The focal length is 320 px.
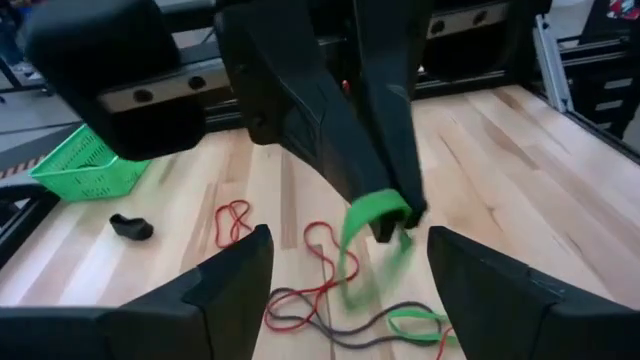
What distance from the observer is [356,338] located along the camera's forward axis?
24.9cm

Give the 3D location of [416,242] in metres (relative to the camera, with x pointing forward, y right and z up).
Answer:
(0.314, 0.091, -0.058)

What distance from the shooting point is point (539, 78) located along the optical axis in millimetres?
515

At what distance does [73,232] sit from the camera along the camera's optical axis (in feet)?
1.282

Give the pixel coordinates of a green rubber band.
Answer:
[372,216]

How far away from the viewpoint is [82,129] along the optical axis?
49.2 cm

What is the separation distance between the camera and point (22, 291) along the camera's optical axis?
32.8cm

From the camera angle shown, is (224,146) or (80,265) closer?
(80,265)

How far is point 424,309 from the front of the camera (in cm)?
26.1

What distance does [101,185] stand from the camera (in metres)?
0.417

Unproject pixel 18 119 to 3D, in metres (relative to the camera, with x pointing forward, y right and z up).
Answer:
(3.104, -2.945, 0.616)

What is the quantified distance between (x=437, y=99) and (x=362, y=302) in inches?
15.34

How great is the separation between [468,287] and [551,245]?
271 mm

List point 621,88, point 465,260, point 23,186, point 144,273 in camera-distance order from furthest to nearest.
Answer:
1. point 621,88
2. point 23,186
3. point 144,273
4. point 465,260

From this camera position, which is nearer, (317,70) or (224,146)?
(317,70)

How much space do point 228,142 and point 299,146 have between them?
1.367 feet

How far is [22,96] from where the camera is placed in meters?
3.593

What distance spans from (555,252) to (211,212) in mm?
355
